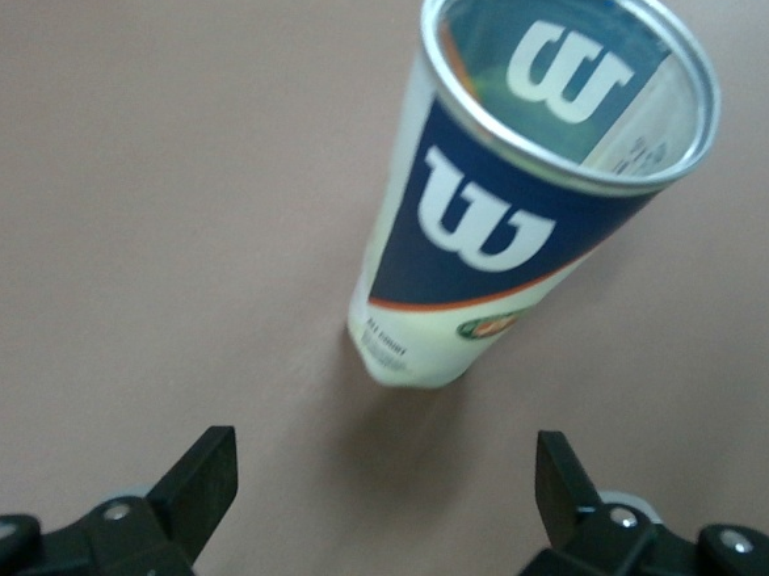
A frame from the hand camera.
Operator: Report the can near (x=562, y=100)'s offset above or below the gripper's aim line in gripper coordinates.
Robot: up: 11.7 cm
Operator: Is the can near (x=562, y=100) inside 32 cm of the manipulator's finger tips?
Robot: yep
